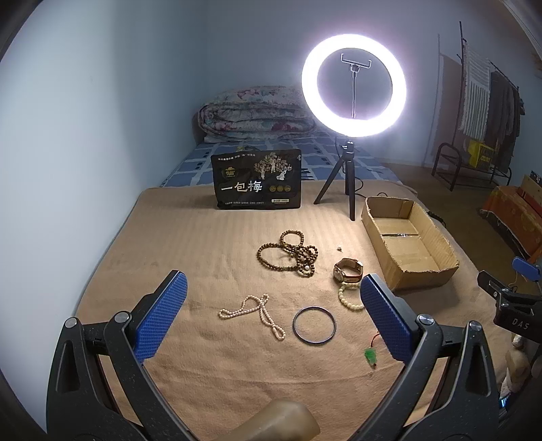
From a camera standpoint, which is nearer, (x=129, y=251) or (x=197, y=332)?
(x=197, y=332)

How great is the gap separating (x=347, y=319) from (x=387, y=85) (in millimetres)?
505

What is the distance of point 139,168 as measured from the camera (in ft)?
2.001

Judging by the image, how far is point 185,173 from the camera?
32.85 inches

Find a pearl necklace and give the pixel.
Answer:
(257,310)

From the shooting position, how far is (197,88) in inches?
43.50

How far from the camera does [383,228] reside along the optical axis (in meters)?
0.482

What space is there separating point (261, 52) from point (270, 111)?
0.651m

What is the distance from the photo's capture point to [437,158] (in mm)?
1528

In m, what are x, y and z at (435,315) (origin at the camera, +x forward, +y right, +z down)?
(0.271, 0.313, 0.195)

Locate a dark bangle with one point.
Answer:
[314, 325]

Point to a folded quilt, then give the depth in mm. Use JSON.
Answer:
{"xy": [254, 115], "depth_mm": 1124}

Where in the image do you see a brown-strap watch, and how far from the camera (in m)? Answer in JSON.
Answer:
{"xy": [347, 270], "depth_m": 0.391}

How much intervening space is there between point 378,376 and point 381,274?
213mm

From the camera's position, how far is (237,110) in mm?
1092

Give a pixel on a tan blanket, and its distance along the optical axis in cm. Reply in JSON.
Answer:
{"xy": [203, 244], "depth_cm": 45.7}

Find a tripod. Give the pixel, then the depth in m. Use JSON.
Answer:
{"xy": [352, 88], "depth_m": 0.394}

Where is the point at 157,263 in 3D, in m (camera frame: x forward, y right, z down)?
(0.402, -0.253, 0.108)

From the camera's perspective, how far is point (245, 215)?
553 mm

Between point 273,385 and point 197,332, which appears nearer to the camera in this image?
point 273,385

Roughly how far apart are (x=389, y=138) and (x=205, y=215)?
192.1cm

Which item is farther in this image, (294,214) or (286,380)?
(294,214)

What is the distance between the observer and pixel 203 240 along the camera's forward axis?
1.544 ft
